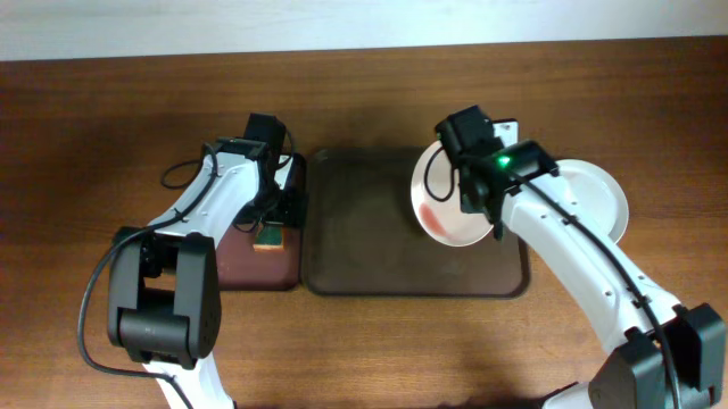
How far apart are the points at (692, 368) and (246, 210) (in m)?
0.62
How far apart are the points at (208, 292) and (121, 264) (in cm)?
8.4
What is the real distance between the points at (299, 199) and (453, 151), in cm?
32.1
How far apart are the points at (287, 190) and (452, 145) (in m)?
0.32
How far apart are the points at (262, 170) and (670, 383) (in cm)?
49.7
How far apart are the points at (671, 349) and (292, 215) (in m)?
0.54
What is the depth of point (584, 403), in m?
0.56
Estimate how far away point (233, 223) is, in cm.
85.5
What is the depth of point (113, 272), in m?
0.49
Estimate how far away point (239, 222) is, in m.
0.86
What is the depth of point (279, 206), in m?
0.82
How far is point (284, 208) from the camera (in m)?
0.83
